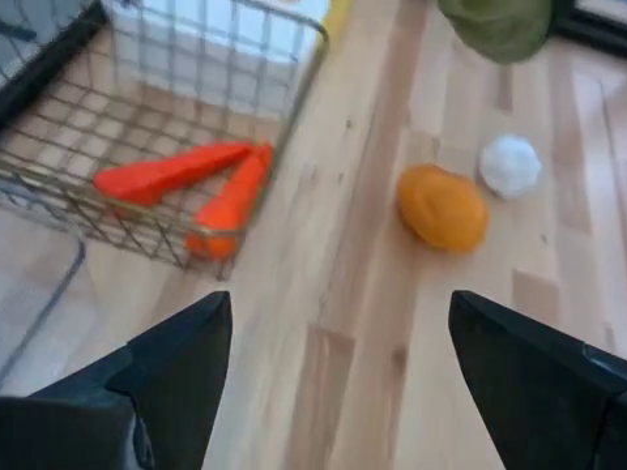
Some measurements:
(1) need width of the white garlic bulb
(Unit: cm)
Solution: 5.6
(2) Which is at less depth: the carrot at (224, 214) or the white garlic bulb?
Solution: carrot
